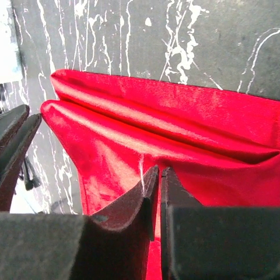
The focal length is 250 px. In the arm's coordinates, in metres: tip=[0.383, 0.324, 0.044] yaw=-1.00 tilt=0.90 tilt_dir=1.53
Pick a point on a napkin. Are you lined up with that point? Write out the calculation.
Napkin: pixel (181, 134)
Spot straight below the gripper: (189, 158)
Offset right in the picture ≈ 0.000 m
Offset up in the picture ≈ 0.019 m
Picture right, in the arm's axes = (cos(yaw), sin(yaw)) = (cos(-1.00), sin(-1.00)) = (0.540, -0.841)
Picture up, in the arm's axes = (-sin(yaw), cos(yaw)) = (0.841, 0.540)
Move = offset right × picture right + offset up × picture up = 0.000 × (0.540, -0.841) + 0.019 × (0.841, 0.540) = (0.016, 0.010) m
New position = tip + move = (0.383, 0.324) + (0.016, 0.010) = (0.399, 0.334) m
Distance to move = √(0.016² + 0.010²) = 0.019 m
Lined up (within 0.02 m)? 0.019 < 0.02, so yes
